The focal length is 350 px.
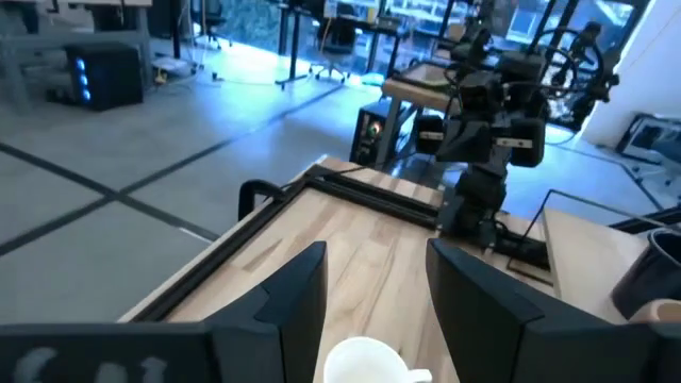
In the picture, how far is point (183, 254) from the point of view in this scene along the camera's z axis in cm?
169.3

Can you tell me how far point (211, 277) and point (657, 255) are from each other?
569 mm

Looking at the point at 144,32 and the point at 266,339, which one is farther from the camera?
the point at 144,32

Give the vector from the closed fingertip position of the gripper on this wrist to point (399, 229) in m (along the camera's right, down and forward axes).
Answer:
(0.107, 0.052, 0.616)

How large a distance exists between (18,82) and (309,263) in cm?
366.9

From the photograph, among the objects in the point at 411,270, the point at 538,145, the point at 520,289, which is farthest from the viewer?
the point at 411,270

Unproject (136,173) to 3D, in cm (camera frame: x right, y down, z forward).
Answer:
(-135.6, -14.1, 224.1)

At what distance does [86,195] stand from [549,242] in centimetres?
230.9

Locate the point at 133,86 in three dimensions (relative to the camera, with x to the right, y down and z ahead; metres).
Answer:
(-1.923, -0.994, 3.123)

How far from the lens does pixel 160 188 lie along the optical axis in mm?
2142

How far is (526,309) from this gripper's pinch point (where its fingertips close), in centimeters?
5.3

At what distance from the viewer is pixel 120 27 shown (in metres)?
3.12

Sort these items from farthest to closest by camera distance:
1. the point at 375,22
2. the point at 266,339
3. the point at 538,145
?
the point at 375,22 → the point at 538,145 → the point at 266,339

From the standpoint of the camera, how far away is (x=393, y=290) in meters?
0.57

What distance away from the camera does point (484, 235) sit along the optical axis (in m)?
0.71

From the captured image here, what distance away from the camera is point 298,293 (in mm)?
69

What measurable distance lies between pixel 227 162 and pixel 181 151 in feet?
1.22

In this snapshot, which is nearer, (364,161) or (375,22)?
(364,161)

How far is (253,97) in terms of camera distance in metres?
3.97

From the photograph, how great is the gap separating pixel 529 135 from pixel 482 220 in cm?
31.2

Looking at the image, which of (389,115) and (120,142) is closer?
(389,115)

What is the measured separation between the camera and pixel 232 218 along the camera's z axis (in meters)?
2.00

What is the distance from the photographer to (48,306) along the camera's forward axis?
133.5cm

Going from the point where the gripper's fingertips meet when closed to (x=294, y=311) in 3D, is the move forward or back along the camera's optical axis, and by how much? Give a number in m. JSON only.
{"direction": "back", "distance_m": 0.046}

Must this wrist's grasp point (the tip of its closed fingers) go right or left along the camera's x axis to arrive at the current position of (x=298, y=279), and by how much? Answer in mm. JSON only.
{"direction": "left", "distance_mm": 20}

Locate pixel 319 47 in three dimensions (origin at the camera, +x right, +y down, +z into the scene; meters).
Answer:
(-0.329, -2.016, 4.679)

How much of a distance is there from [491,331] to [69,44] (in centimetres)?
372.5
